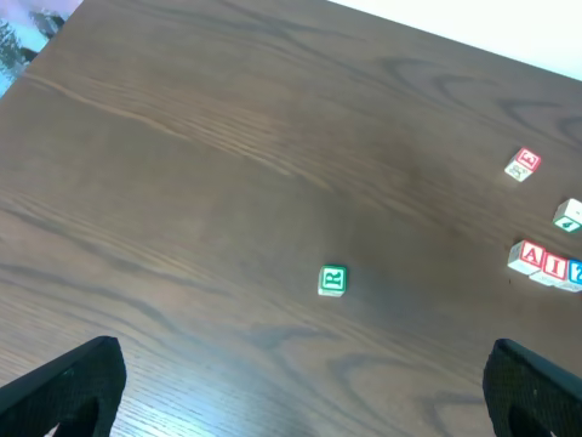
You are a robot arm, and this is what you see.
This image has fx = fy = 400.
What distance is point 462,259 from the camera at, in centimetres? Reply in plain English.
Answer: In camera coordinates, point 462,259 has a depth of 51.5 cm.
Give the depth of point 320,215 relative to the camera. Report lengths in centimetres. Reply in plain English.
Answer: In camera coordinates, point 320,215 has a depth of 53.3 cm.
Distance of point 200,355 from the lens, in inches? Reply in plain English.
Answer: The depth of point 200,355 is 18.3 in.
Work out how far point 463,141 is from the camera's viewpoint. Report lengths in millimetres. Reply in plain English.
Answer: The range from the camera to point 463,141 is 582 mm.
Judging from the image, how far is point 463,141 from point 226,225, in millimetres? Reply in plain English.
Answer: As the crow flies, point 463,141 to point 226,225 is 371 mm.
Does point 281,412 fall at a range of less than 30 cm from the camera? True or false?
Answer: false
